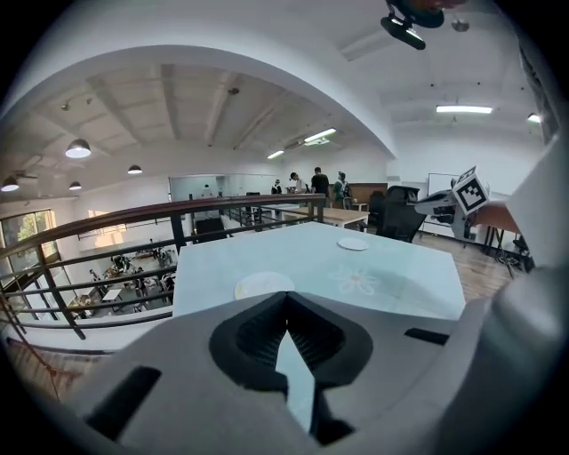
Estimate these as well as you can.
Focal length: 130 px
- the surface at x=260, y=104 observed depth: 282 cm.
- the surface at x=279, y=171 range from camera: 611 cm.
- measured depth of the surface at x=245, y=125: 391 cm.
- depth to the surface at x=257, y=158: 568 cm.
- nearest pick (the surface at x=346, y=296, the surface at x=263, y=200): The surface at x=346, y=296.
- the surface at x=349, y=279 camera range: 37 cm.
- estimated 3D distance, the surface at x=346, y=296 to the surface at x=245, y=125: 535 cm.
- Euclidean distance the surface at x=257, y=158 to the surface at x=279, y=171: 120 cm.
